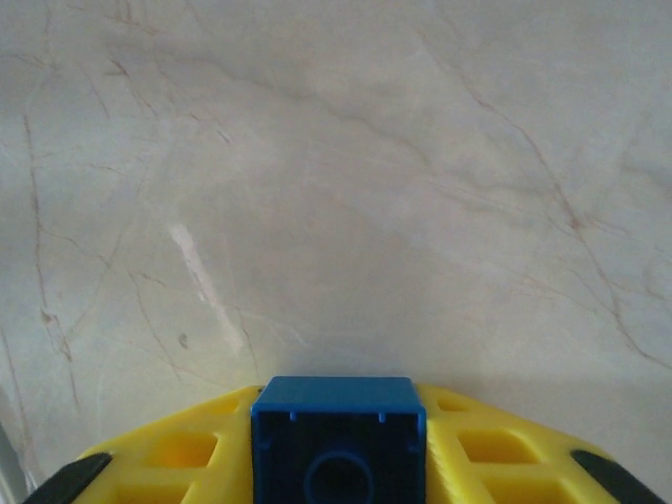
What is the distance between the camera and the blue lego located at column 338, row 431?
~76 mm

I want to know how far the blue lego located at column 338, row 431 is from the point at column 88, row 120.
~98 mm

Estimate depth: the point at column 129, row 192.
~105 mm

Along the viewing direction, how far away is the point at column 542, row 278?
~96 mm

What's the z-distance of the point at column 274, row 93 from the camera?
~102 mm

